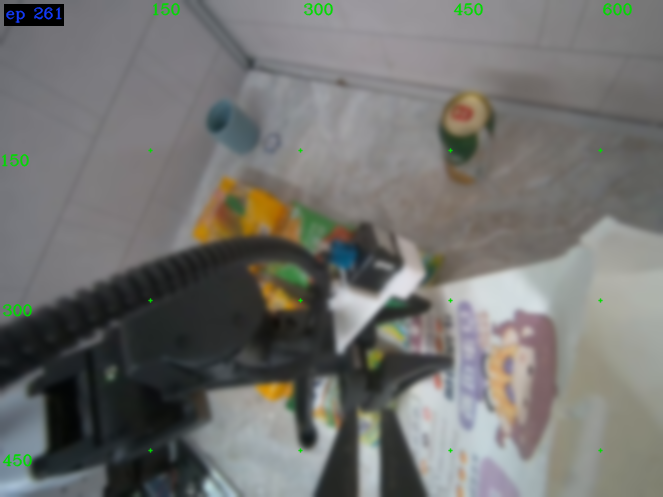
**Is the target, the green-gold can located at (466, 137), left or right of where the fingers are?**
right

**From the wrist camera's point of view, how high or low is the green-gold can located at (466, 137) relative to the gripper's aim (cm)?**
up by 7

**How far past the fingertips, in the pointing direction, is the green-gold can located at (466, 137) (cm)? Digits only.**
29

